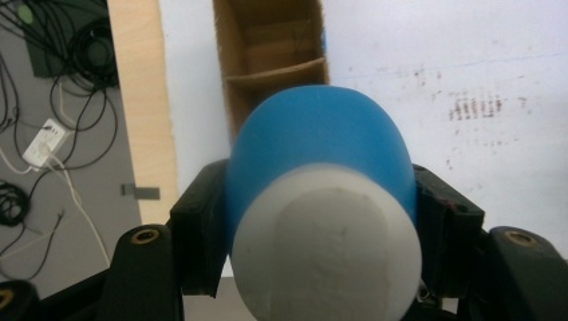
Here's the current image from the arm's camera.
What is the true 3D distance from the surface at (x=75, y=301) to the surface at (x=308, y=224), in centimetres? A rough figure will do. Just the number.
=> 5
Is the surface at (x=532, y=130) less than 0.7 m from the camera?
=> yes
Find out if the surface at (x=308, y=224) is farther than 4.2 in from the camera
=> no
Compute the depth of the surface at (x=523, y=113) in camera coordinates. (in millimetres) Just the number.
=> 399
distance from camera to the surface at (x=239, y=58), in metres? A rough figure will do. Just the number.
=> 0.35
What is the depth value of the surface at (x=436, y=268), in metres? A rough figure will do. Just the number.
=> 0.07
